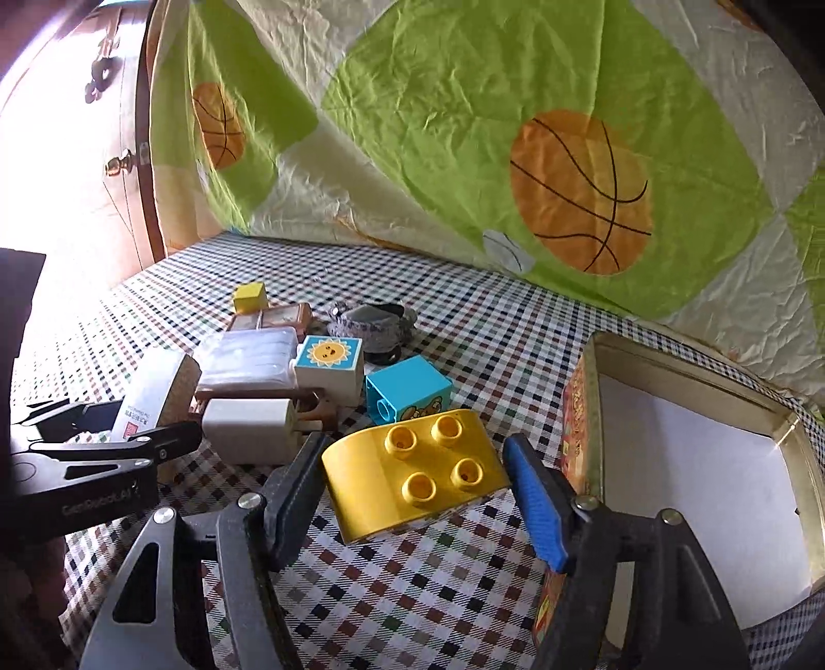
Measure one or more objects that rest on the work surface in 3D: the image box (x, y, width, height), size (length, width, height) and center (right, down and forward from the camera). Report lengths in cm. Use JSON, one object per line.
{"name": "white toy block", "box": [294, 335, 70, 72], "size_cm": [4.1, 3.1, 3.1], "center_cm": [-4.9, 2.5, 19.4]}

